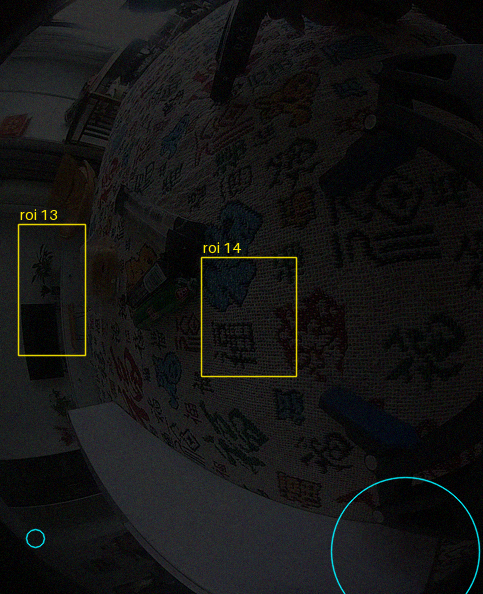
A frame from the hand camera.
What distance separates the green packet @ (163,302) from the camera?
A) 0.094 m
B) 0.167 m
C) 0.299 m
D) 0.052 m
B
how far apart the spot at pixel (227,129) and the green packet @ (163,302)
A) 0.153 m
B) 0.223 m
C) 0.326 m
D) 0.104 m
A
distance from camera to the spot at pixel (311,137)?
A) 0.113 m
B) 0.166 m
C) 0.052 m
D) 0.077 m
A
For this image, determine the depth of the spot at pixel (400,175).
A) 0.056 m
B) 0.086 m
B
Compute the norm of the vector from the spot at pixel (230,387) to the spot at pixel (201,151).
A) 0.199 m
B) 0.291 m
A
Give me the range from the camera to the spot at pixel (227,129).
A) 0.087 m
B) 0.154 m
B
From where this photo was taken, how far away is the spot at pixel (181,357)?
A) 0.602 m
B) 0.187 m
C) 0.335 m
B
